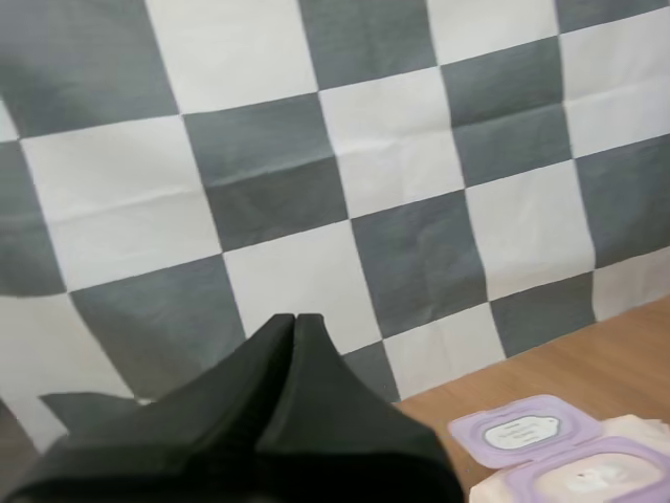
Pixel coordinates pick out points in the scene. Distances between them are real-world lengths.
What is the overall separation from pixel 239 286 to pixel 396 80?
1.006 ft

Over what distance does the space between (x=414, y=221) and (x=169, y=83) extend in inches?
12.53

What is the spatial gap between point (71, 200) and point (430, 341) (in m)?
0.43

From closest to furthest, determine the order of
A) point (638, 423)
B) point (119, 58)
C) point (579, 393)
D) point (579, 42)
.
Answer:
1. point (638, 423)
2. point (119, 58)
3. point (579, 393)
4. point (579, 42)

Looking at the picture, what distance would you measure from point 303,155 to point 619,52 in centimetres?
42.9

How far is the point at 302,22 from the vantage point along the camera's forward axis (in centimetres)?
45.3

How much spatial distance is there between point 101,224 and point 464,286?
428 millimetres

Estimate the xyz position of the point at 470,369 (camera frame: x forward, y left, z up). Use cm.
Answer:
(52.9, -16.7, -15.6)

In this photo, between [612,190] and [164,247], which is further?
[612,190]

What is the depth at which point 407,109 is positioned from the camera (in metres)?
0.49

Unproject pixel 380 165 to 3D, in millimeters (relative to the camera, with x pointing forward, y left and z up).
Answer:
(498, -46, 104)

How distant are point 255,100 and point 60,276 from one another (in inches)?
10.75

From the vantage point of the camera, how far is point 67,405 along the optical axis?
436 millimetres

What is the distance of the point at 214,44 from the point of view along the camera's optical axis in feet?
1.41

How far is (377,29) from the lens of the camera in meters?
0.47

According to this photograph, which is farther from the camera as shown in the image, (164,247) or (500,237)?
(500,237)

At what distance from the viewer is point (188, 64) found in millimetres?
424

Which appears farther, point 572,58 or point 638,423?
point 572,58

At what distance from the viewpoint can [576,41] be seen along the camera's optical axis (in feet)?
1.67

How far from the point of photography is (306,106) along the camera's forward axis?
46.5cm

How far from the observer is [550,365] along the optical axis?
1.655 feet

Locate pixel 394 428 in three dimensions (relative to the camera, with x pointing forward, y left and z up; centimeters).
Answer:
(6.1, -0.8, -2.7)

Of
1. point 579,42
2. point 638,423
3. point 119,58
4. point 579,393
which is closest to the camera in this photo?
point 638,423
